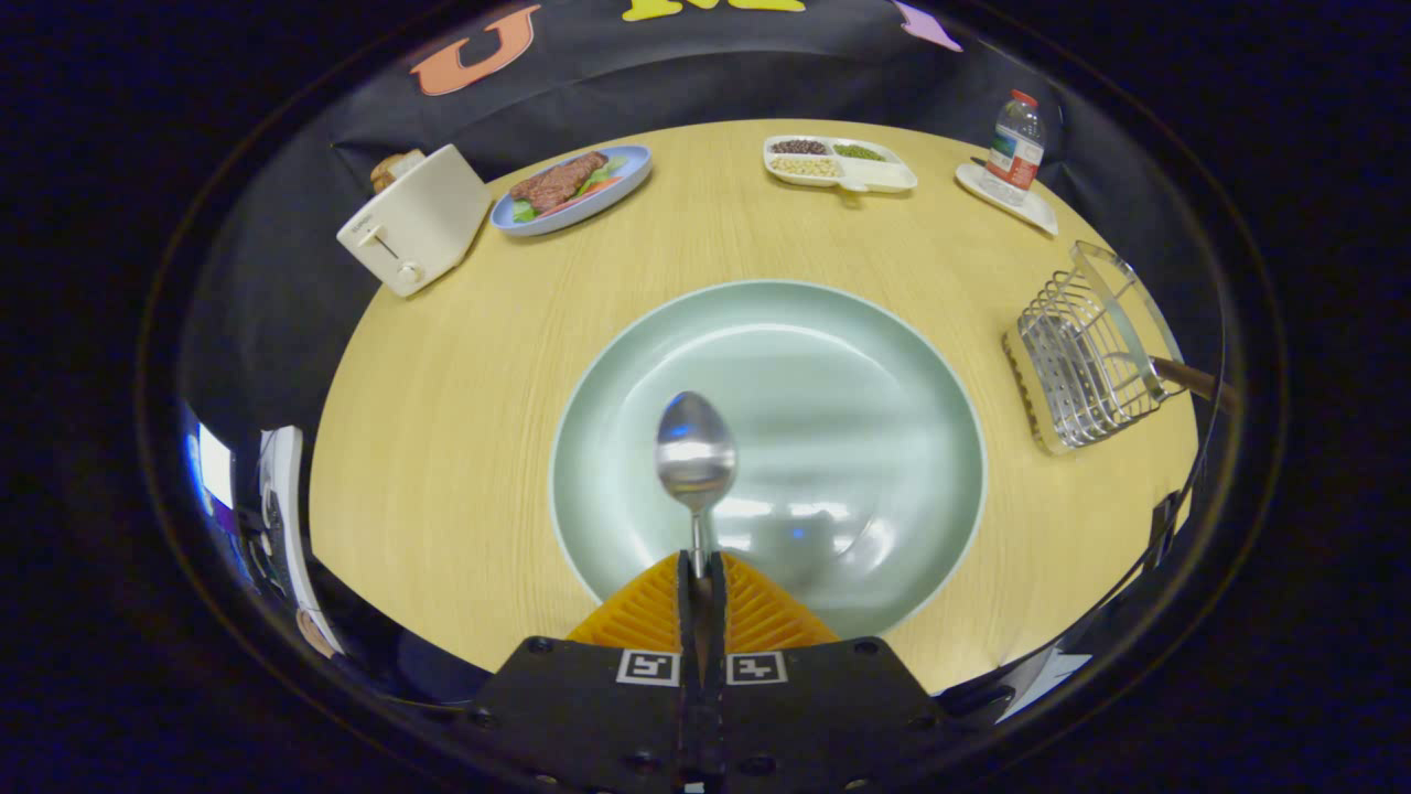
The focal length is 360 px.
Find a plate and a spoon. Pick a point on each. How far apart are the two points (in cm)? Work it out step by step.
Plate: at (850, 508), depth ≈ 14.6 cm
Spoon: at (692, 439), depth ≈ 15.9 cm
Offset in the image plane ≈ 8.0 cm
Depth offset = 15.9 − 14.6 = 1.3 cm
Distance = √(offset in the image plane² + depth offset²) = √(8.0² + 1.3²) = 8.1 cm
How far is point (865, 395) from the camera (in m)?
0.165
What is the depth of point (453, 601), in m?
0.153
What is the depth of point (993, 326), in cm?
18.3
